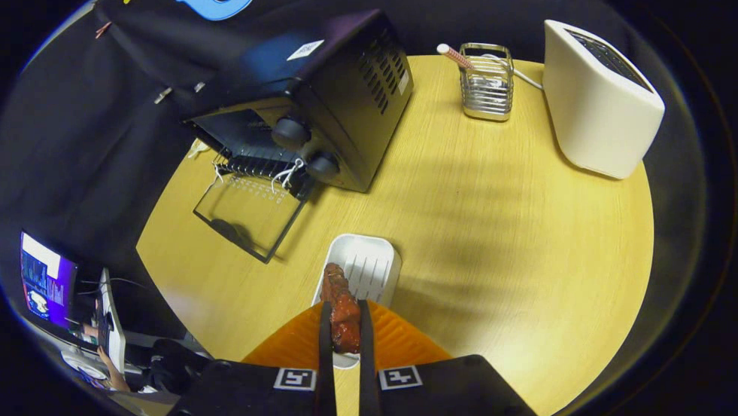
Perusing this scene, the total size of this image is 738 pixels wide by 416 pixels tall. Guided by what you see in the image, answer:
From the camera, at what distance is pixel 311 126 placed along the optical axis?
21.5 centimetres

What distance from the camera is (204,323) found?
0.33 meters

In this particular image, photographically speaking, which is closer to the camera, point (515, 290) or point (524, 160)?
point (515, 290)

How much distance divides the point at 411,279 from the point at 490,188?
157 millimetres

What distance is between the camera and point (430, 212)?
0.30 m

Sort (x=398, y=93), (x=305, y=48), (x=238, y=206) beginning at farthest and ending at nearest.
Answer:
(x=238, y=206), (x=398, y=93), (x=305, y=48)

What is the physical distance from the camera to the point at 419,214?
0.30 m

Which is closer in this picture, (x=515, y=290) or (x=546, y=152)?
(x=515, y=290)

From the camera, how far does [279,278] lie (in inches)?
12.98

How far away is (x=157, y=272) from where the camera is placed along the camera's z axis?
0.44 meters

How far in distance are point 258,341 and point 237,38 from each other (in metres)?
0.97

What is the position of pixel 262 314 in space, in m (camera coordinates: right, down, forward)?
(-0.152, 0.183, 0.309)

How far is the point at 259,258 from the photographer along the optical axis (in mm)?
291

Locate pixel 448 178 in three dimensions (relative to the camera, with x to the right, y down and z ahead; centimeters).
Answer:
(10.5, -4.4, 30.8)

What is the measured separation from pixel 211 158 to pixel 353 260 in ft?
1.84

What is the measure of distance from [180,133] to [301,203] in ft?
3.62

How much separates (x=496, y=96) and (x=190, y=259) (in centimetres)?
66.2

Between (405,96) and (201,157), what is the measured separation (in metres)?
0.62

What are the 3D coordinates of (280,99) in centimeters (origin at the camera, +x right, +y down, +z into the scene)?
(-7.3, -10.6, 18.2)

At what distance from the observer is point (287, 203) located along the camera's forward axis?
390 mm

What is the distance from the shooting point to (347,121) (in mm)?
246

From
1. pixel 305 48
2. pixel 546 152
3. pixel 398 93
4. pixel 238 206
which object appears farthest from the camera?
pixel 238 206

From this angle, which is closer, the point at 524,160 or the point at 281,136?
the point at 281,136
